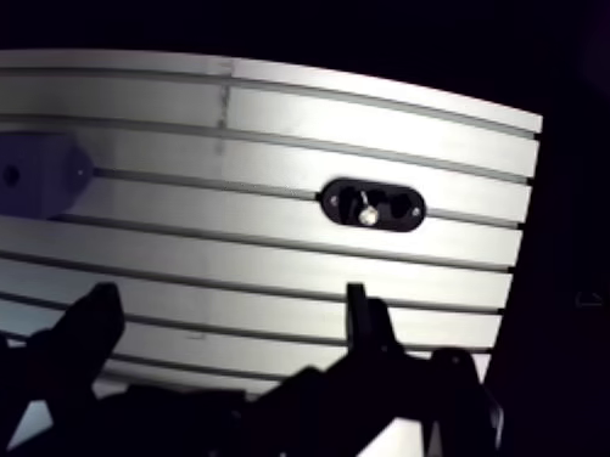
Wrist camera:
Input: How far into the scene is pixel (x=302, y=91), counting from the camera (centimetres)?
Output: The camera is 43.5 centimetres from pixel (x=302, y=91).
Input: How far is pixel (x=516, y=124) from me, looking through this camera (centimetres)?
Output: The camera is 44.9 centimetres from pixel (x=516, y=124).
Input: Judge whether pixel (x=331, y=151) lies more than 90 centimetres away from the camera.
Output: no
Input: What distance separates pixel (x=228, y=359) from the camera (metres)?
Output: Roughly 0.480 metres.
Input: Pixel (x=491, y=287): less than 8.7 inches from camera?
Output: no
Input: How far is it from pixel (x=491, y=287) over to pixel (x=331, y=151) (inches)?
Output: Somewhere around 9.1 inches.
